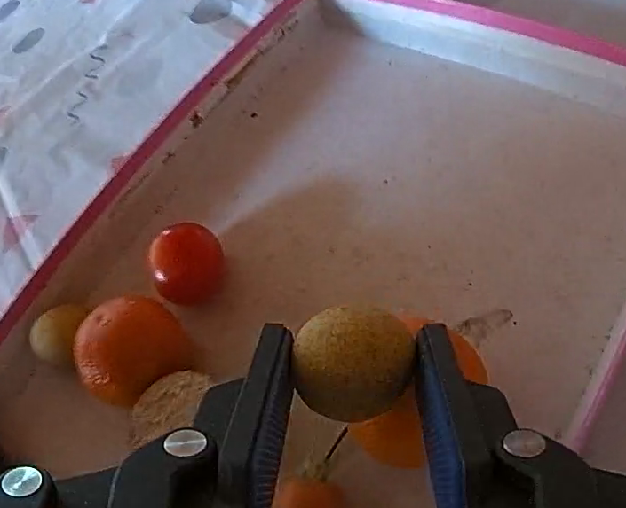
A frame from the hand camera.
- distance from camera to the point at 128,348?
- Approx. 16.6 centimetres
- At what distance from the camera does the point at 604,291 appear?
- Approx. 16.0 centimetres
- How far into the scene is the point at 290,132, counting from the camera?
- Approx. 23.3 centimetres
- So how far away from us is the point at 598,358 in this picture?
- Approx. 15.1 centimetres
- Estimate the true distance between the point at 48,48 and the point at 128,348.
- Approx. 29.6 centimetres
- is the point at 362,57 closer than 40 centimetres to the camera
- Yep
